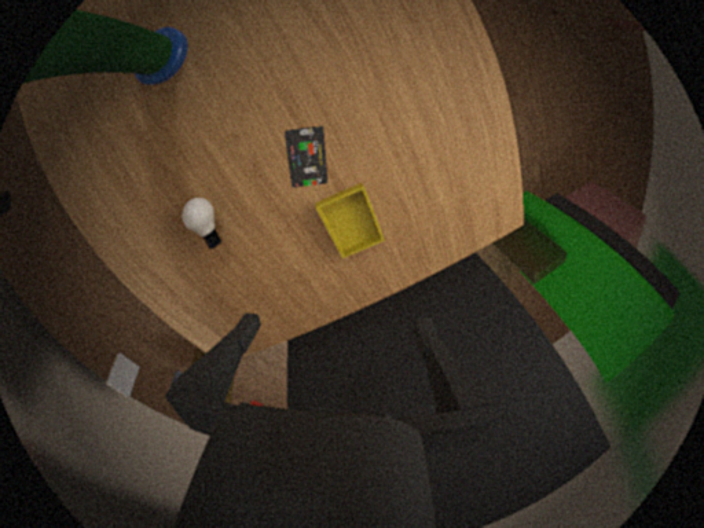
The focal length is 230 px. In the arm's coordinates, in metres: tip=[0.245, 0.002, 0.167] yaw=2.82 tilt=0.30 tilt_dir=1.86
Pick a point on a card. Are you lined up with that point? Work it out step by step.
Card: pixel (307, 156)
Spot straight below the gripper: (317, 180)
Gap right in the picture ≈ -0.013 m
Gap up in the picture ≈ 0.038 m
Picture right, in the arm's axes = (cos(yaw), sin(yaw)) = (cos(2.82), sin(2.82)) = (-0.949, 0.316)
Picture up, in the arm's axes = (-sin(yaw), cos(yaw)) = (-0.316, -0.949)
Move = gap right × picture right + gap up × picture up = -0.013 × (-0.949, 0.316) + 0.038 × (-0.316, -0.949) = (0.000, -0.040) m
New position = tip + move = (0.245, 0.002) + (0.000, -0.040) = (0.245, -0.038) m
Length of the move = √(0.000² + (-0.040)²) = 0.040 m
Lined up (within 0.02 m)? 0.040 ≥ 0.02, so no
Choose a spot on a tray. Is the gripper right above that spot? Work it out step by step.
Tray: pixel (349, 220)
Spot straight below the gripper: (317, 180)
Gap right in the picture ≈ 0.047 m
Gap up in the picture ≈ -0.068 m
Picture right, in the arm's axes = (cos(yaw), sin(yaw)) = (cos(2.82), sin(2.82)) = (-0.949, 0.316)
Picture up, in the arm's axes = (-sin(yaw), cos(yaw)) = (-0.316, -0.949)
Move = gap right × picture right + gap up × picture up = 0.047 × (-0.949, 0.316) + (-0.068) × (-0.316, -0.949) = (-0.023, 0.079) m
New position = tip + move = (0.245, 0.002) + (-0.023, 0.079) = (0.222, 0.081) m
Length of the move = √((-0.023)² + 0.079²) = 0.082 m
Lined up (within 0.02 m)? 0.082 ≥ 0.02, so no
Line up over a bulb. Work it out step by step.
Bulb: pixel (201, 220)
Spot straight below the gripper: (317, 180)
Gap right in the picture ≈ -0.170 m
Gap up in the picture ≈ -0.023 m
Picture right, in the arm's axes = (cos(yaw), sin(yaw)) = (cos(2.82), sin(2.82)) = (-0.949, 0.316)
Picture up, in the arm's axes = (-sin(yaw), cos(yaw)) = (-0.316, -0.949)
Move = gap right × picture right + gap up × picture up = -0.170 × (-0.949, 0.316) + (-0.023) × (-0.316, -0.949) = (0.169, -0.032) m
New position = tip + move = (0.245, 0.002) + (0.169, -0.032) = (0.414, -0.030) m
Length of the move = √(0.169² + (-0.032)²) = 0.172 m
Lined up to begin with (within 0.02 m)? 0.172 ≥ 0.02, so no
